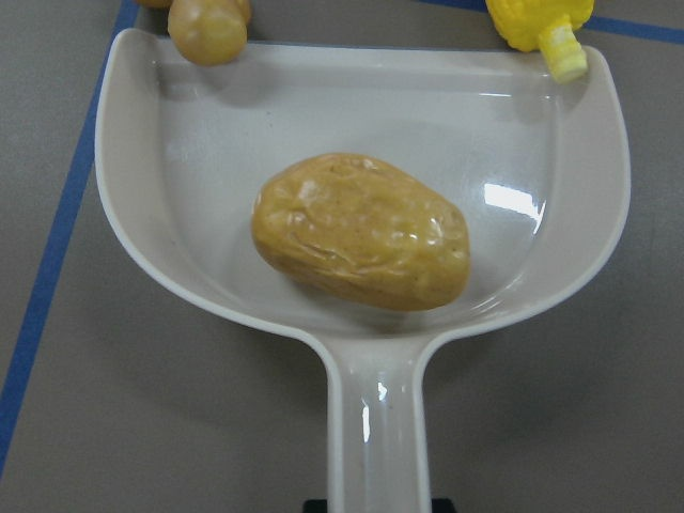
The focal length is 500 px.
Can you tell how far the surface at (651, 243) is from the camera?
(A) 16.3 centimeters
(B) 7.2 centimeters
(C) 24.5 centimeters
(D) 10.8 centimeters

C

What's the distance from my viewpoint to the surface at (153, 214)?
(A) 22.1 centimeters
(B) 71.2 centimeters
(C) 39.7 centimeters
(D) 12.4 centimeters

A

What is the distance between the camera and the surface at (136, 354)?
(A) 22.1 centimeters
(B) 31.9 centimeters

A

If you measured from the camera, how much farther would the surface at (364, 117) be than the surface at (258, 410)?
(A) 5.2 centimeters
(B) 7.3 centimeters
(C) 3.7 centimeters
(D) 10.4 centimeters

C

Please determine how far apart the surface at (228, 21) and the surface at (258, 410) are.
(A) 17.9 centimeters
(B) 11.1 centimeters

A

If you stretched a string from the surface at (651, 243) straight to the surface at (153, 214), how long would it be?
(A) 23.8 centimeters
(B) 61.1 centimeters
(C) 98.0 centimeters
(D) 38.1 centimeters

A

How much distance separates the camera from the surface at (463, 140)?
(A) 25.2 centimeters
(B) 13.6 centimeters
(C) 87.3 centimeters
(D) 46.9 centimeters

A

